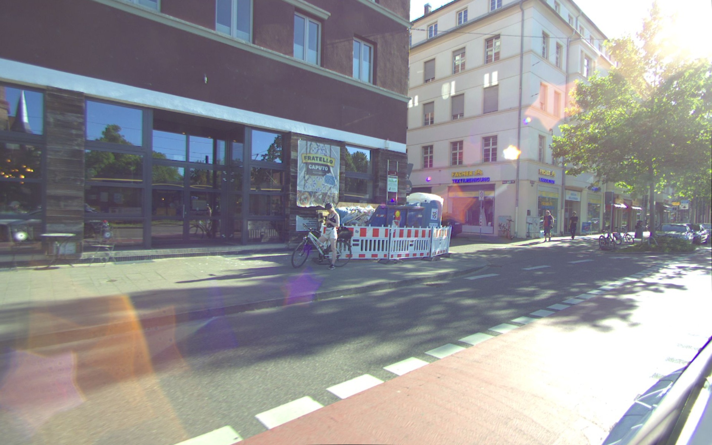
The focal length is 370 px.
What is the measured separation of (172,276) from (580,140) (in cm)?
2410

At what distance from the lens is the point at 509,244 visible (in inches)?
742

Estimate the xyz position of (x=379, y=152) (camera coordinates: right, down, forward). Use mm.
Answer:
(1134, -2564, 15015)

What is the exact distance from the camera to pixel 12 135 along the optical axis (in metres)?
8.09

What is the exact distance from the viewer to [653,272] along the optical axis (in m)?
10.3

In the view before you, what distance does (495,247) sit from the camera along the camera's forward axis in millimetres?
16774

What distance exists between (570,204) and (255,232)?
28504 mm

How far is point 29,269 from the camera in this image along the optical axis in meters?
7.62

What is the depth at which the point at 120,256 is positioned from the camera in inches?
363

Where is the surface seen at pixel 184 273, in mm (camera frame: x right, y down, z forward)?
(-3617, 1160, 7978)

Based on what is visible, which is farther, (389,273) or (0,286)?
(389,273)

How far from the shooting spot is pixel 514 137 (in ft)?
80.6

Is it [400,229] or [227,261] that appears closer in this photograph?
[227,261]

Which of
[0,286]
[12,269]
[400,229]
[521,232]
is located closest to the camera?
[0,286]

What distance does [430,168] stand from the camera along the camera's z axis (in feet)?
97.7

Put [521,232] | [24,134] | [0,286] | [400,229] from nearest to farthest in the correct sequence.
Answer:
[0,286] → [24,134] → [400,229] → [521,232]

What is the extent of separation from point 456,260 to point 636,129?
13393mm

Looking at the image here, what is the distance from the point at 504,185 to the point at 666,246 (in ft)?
30.6

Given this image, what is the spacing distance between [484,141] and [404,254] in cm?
1798

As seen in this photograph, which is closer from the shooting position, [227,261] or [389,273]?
[389,273]

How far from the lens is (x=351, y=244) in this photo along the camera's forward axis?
1189cm

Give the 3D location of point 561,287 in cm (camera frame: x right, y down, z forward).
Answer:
(463, 148, 813)

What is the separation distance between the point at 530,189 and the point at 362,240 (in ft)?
56.5
